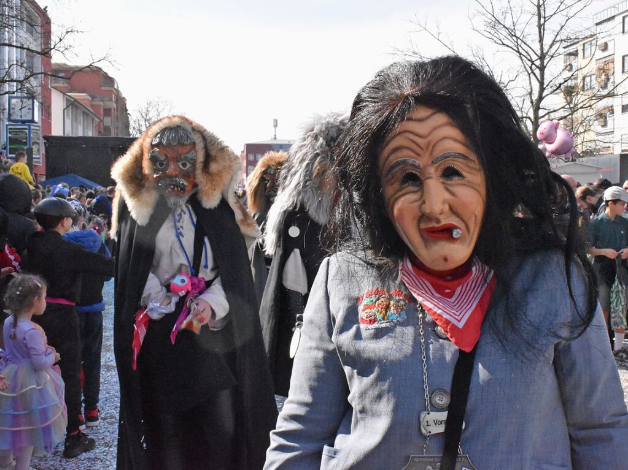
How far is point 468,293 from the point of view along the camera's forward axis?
151 centimetres

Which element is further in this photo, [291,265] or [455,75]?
[291,265]

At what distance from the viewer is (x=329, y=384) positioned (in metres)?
1.56

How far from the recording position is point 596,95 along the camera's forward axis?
47.1 ft

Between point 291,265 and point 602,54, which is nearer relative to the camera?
point 291,265

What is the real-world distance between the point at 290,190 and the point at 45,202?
1.83 meters

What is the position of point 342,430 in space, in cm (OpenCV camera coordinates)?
(7, 45, 154)

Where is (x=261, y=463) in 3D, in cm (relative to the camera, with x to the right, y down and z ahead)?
(-29, 126, 367)

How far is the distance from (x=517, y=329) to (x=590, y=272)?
0.25 m

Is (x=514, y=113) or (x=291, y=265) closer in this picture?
(x=514, y=113)

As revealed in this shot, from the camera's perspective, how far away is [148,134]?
146 inches

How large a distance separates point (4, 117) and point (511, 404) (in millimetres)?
33500

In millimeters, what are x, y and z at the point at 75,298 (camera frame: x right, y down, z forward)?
(-1665, 446, 4656)

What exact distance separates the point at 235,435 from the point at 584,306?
8.62 feet

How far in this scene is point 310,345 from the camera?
1.61m

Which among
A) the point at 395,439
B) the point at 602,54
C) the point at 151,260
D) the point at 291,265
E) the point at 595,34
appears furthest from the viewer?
the point at 602,54

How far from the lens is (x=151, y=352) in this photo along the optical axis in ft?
11.4

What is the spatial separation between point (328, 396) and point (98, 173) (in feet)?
76.7

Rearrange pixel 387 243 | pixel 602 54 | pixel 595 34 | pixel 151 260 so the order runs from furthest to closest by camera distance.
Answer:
pixel 602 54, pixel 595 34, pixel 151 260, pixel 387 243

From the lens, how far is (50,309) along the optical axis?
459cm

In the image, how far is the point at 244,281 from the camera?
3660 mm

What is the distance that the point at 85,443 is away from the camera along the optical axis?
4.60 metres

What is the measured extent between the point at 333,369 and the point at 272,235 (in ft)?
9.01
